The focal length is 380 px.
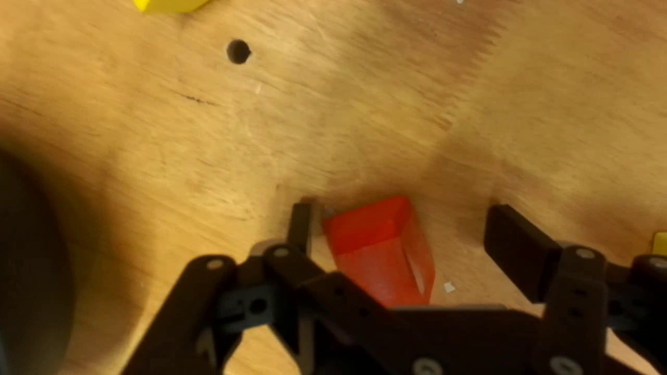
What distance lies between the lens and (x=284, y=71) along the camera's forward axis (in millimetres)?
153

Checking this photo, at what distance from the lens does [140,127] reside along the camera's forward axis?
164mm

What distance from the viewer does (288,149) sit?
0.528 feet

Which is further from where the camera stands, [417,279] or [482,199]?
[482,199]

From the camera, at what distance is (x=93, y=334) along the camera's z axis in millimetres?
196

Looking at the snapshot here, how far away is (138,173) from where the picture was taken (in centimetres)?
17.0

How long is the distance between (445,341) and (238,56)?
127 mm

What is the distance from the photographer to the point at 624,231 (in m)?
0.157

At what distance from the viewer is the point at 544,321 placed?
8.0 cm

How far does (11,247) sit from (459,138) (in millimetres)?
168

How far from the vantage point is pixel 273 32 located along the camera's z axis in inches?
5.87

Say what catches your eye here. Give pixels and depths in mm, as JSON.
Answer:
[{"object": "red block", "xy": [385, 260], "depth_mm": 133}]

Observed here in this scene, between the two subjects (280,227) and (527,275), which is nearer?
(527,275)

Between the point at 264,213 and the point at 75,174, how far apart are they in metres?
0.088

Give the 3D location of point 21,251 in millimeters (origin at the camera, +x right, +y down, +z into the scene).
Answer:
(-111, 22, 136)

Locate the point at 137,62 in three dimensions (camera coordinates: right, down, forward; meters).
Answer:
(-0.081, -0.052, 0.157)

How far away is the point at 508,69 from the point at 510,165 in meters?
0.038

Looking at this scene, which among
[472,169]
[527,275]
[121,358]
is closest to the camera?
[527,275]
